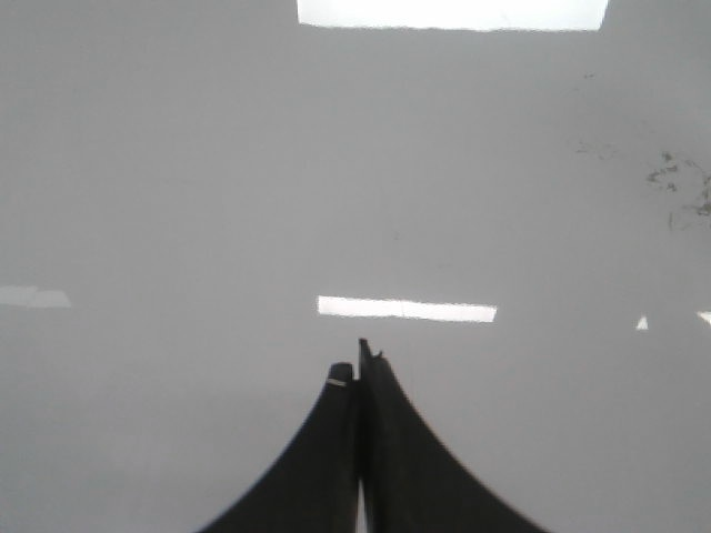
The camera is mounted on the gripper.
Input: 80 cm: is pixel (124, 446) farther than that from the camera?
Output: No.
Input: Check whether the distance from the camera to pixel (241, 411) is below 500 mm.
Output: Yes.
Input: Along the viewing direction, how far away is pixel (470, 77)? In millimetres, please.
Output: The depth is 397 mm.
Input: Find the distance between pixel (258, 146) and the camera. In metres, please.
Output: 0.390 m, roughly.
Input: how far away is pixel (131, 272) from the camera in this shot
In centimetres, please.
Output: Approximately 37.6 cm.
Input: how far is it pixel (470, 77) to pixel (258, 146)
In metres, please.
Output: It's about 0.161 m.
